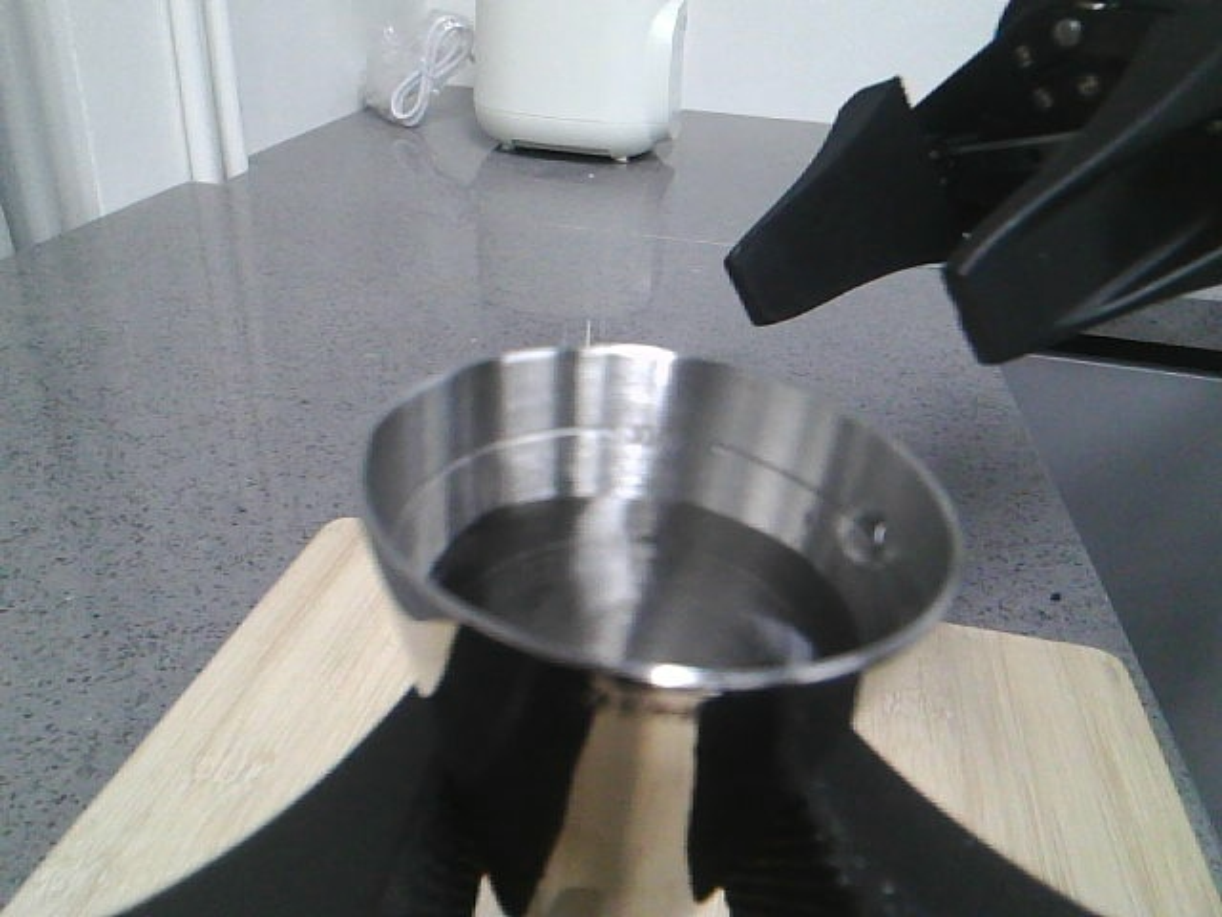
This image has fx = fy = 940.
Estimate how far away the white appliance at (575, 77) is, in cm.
94.9
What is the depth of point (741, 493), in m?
0.103
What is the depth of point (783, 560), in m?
0.102
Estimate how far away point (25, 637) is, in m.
0.309
